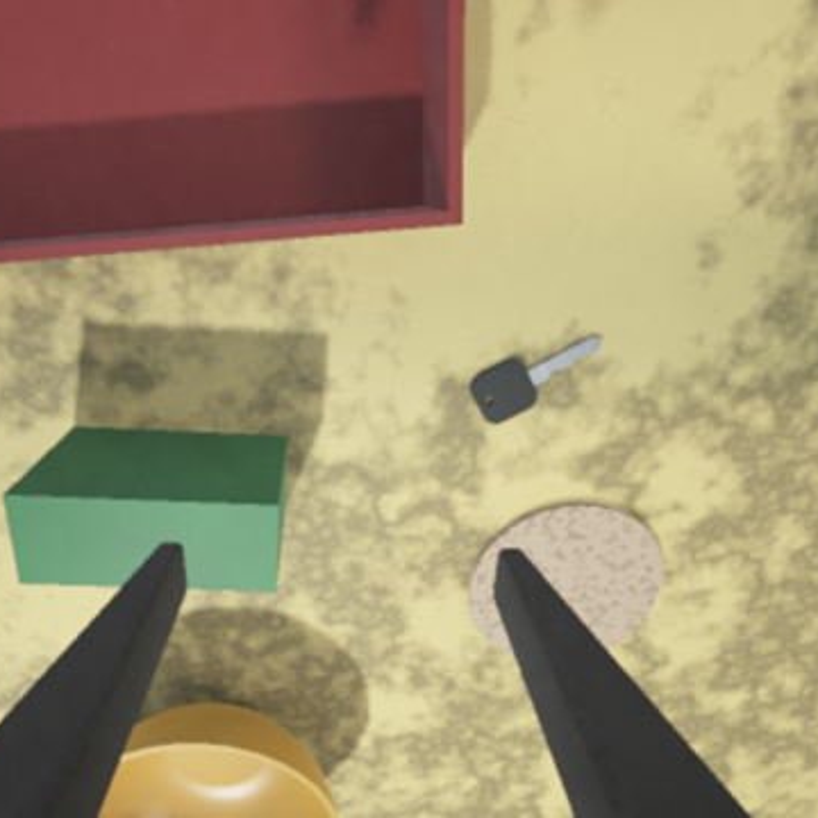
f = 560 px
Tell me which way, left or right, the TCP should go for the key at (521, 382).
right
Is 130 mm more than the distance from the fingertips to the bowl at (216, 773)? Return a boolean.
false
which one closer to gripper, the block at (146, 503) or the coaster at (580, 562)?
the block
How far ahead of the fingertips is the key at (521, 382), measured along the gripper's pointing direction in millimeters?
around 134 mm
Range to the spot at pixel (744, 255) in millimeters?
around 217 mm
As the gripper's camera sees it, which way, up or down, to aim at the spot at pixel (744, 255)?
up
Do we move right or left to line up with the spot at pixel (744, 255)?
right
